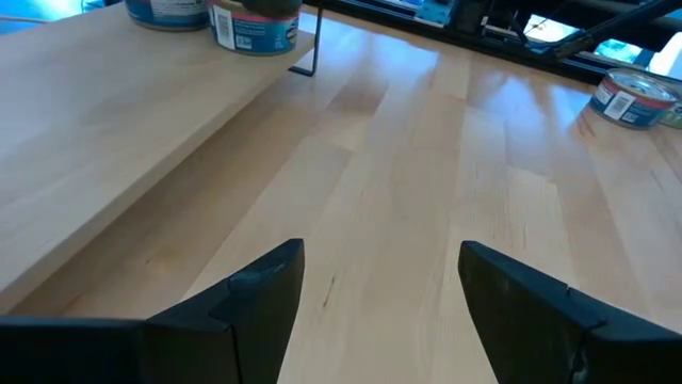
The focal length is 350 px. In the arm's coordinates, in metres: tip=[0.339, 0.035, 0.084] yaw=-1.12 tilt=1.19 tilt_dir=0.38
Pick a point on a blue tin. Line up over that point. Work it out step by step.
Blue tin: at (168, 15)
Spot straight below the gripper: (331, 373)
Offset right in the picture ~ -0.168 m
Offset up in the picture ~ 0.271 m
Picture right, in the arm's axes = (cos(yaw), sin(yaw)) = (cos(-1.12), sin(-1.12)) = (0.436, -0.900)
Picture up, in the arm's axes = (-sin(yaw), cos(yaw)) = (0.900, 0.436)
Move = offset right * picture right + offset up * picture up = -0.168 * (0.436, -0.900) + 0.271 * (0.900, 0.436) = (0.171, 0.269) m
Goal = tip + move = (0.339, 0.035) + (0.171, 0.269) = (0.510, 0.304) m
Length of the move = sqrt(0.171**2 + 0.269**2) = 0.319 m
Lined up before the move (within 0.02 m)? 0.319 >= 0.02, so no
